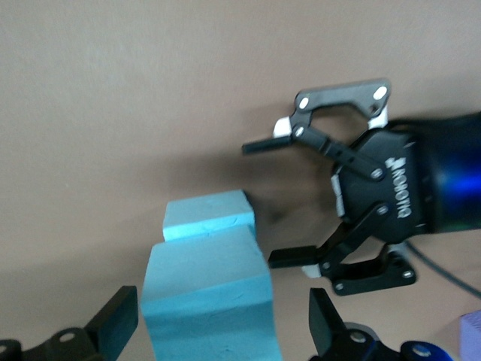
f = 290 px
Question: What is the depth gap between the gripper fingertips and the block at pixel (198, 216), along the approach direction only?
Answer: Approx. 4.6 cm

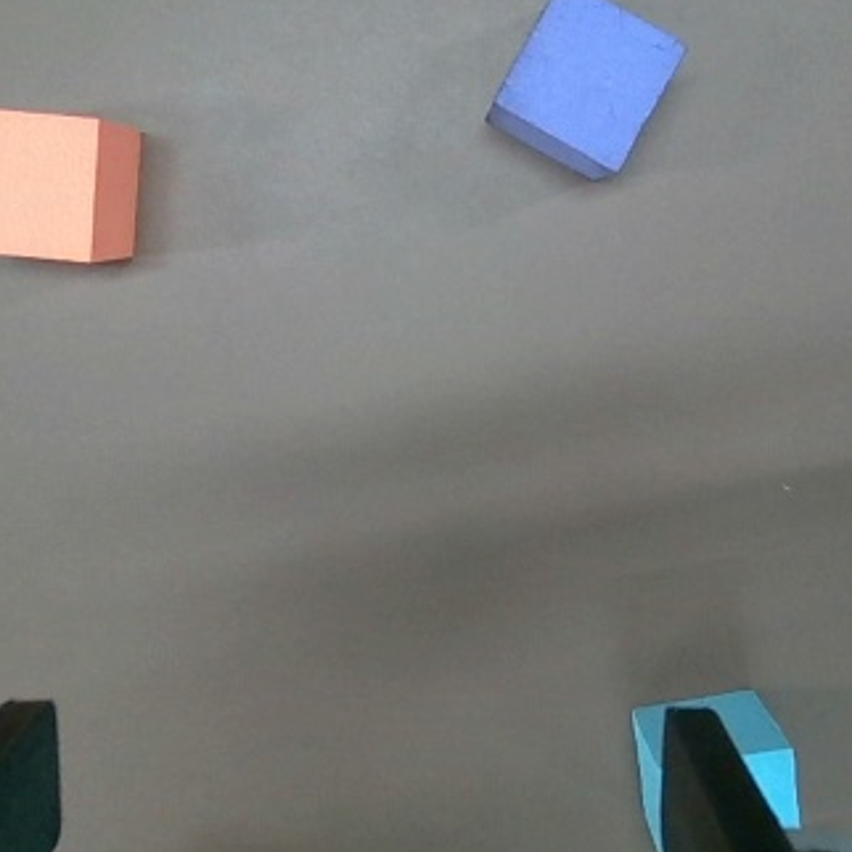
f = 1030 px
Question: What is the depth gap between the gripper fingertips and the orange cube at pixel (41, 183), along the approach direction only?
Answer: Approx. 26.4 cm

